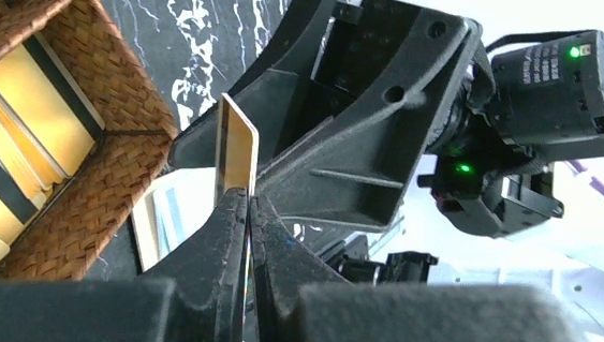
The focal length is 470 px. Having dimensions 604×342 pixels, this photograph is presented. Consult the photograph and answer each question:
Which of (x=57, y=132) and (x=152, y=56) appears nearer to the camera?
(x=57, y=132)

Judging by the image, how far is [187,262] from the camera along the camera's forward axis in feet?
0.281

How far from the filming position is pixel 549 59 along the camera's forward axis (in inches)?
9.71

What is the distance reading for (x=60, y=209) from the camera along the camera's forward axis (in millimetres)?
283

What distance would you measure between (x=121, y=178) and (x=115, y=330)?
0.888ft

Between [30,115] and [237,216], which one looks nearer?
[237,216]

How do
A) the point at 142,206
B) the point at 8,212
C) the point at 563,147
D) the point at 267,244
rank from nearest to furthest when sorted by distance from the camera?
1. the point at 267,244
2. the point at 8,212
3. the point at 563,147
4. the point at 142,206

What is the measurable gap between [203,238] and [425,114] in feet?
0.441

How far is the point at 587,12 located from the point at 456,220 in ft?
1.823

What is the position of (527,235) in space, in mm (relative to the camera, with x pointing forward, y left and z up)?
(343, -156, -44)

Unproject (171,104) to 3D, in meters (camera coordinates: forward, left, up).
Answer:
(0.386, 0.113, 0.057)

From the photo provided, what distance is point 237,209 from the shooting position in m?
0.120

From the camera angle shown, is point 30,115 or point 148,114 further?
point 148,114

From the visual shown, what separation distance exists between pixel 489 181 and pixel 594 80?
90 millimetres

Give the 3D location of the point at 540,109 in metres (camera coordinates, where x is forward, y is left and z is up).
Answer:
(0.250, -0.122, 0.032)

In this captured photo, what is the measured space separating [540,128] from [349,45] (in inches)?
4.29

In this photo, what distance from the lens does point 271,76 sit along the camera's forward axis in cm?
22.1

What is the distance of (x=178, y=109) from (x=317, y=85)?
195 mm

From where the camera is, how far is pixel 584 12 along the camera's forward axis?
707mm

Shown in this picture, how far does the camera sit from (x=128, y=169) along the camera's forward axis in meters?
0.286

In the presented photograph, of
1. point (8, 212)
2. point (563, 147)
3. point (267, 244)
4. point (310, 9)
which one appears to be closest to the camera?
point (267, 244)

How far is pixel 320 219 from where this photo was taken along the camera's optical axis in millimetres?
203

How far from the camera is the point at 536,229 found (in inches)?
13.29
